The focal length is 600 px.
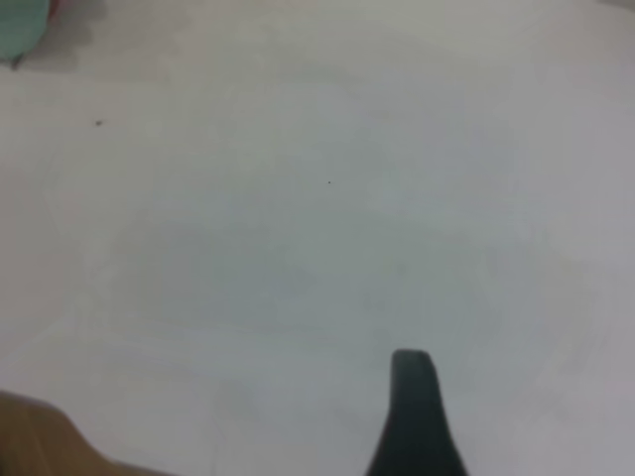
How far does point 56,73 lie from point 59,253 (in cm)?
20.0

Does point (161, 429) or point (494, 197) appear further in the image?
point (494, 197)

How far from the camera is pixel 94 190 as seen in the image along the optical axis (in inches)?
20.00

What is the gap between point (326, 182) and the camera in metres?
0.53

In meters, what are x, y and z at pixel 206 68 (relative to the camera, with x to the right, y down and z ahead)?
(-0.103, -0.170, 0.592)

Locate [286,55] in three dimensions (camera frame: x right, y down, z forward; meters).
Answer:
(-0.026, -0.190, 0.609)

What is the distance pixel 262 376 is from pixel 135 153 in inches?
9.17

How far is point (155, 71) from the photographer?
585mm

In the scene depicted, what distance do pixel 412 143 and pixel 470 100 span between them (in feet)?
0.28

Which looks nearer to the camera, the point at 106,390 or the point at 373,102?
the point at 106,390

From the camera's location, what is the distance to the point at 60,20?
0.61 m

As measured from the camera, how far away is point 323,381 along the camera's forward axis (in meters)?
0.43

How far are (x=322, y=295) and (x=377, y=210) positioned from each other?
0.10 meters

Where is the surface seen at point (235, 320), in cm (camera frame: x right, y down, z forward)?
(-5.8, 5.9, 45.5)

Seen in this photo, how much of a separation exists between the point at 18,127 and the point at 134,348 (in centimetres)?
24.2

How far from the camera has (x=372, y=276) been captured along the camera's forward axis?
483 mm

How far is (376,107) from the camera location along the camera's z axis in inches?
22.81

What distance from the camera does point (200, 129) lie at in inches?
21.69

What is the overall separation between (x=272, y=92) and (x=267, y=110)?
0.077 ft

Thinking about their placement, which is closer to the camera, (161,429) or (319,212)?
(161,429)

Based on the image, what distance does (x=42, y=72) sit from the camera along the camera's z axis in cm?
57.4
